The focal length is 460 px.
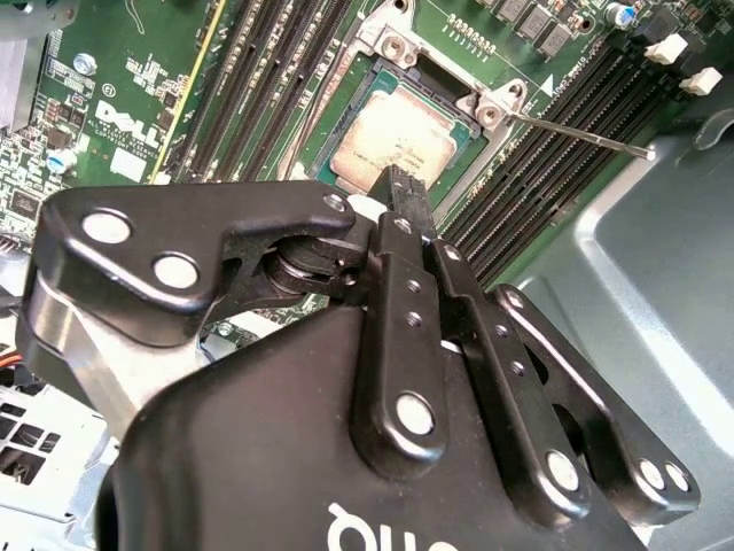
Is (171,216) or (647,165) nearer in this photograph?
(171,216)

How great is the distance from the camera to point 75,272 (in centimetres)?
6.6

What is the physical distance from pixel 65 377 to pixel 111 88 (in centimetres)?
15.1

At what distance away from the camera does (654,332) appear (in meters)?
0.160

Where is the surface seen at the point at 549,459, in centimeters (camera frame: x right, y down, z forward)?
(3.0, 3.0, 7.2)

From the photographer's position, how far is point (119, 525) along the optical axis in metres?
0.053

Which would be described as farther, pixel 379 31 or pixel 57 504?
pixel 57 504

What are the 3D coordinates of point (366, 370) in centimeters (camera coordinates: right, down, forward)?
(0.0, 1.6, 7.5)

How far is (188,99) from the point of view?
0.162 meters

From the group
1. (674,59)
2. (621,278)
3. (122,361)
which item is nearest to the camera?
(122,361)

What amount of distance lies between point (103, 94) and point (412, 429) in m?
0.193

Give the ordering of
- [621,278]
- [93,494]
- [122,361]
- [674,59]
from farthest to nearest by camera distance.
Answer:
[93,494], [621,278], [674,59], [122,361]

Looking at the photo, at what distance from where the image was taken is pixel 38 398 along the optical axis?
0.246 meters

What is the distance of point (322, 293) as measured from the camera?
0.389ft

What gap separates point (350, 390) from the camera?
7.4 centimetres

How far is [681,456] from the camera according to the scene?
13.3cm

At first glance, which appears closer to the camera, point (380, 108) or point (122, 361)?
point (122, 361)

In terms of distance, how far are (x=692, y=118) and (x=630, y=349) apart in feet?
0.338

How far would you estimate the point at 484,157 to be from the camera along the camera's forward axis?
0.657 ft

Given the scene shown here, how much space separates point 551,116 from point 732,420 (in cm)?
12.7

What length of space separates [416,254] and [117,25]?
0.491 ft

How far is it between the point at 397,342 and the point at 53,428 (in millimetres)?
246

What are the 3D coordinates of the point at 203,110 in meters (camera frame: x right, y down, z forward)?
(-0.066, -0.067, 0.185)
